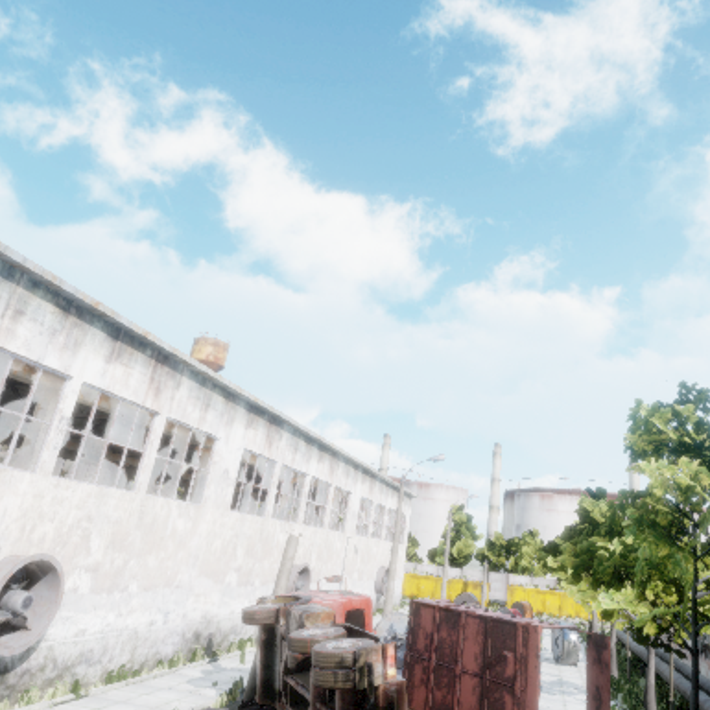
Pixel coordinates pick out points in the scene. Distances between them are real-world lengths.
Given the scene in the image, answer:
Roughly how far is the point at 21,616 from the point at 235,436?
10756mm

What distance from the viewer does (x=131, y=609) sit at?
2043 centimetres

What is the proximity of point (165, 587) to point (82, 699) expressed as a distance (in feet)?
15.5

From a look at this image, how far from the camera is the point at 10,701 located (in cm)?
1639

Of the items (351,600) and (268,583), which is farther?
(268,583)

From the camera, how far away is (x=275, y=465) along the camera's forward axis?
98.1 ft

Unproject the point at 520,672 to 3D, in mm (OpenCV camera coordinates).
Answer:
(4468, 8286, 15606)

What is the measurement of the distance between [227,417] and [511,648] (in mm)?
14090

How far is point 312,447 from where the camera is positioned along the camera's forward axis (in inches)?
1332

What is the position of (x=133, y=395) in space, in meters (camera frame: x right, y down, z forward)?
(-6.77, 1.21, 19.76)

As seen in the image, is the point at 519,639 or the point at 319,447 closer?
the point at 519,639

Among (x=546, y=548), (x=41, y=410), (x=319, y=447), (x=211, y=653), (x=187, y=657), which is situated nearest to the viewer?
(x=41, y=410)

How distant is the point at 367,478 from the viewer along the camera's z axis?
145ft

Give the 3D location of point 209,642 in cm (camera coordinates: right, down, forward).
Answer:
(-547, 1124, 2496)

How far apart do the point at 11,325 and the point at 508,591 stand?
204 feet

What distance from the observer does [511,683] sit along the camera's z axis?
15.8m

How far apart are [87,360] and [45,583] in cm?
584

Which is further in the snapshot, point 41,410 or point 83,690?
point 41,410

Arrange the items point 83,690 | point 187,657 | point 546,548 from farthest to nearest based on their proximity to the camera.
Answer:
1. point 546,548
2. point 187,657
3. point 83,690

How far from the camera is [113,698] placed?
17922 mm

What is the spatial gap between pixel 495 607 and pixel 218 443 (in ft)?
173

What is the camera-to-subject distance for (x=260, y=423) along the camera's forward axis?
27892 mm

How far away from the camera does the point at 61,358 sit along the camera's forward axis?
17.0 m
